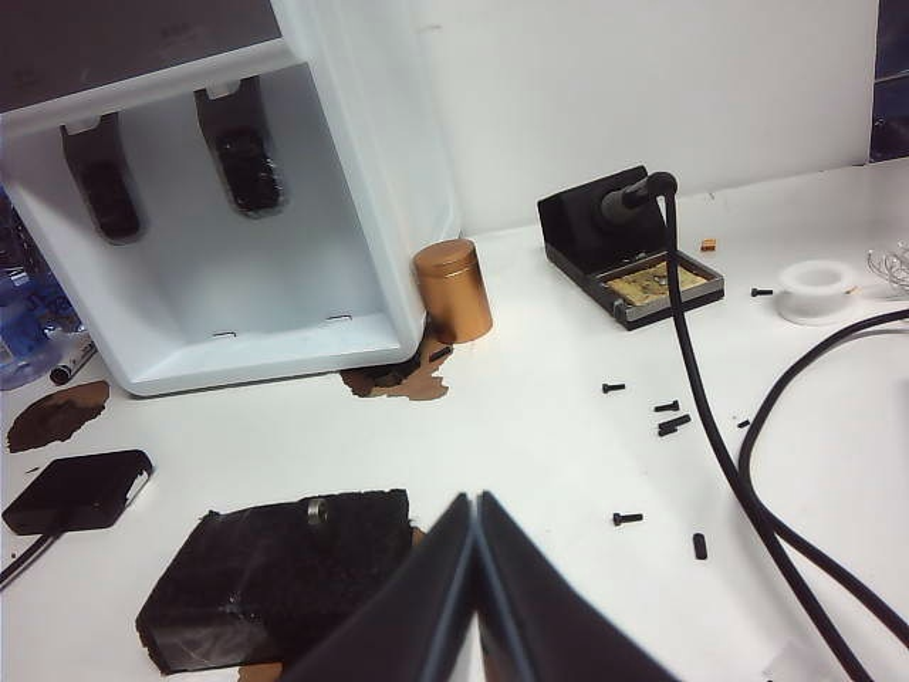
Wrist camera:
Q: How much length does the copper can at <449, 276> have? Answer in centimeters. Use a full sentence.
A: The overall length of the copper can at <449, 276> works out to 7.5 cm.
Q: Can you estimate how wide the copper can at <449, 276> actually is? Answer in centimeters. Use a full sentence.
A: The copper can at <449, 276> is approximately 4.6 cm in width.
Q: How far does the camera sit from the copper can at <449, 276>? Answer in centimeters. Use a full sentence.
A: In camera coordinates, the copper can at <449, 276> has a depth of 45.2 cm.
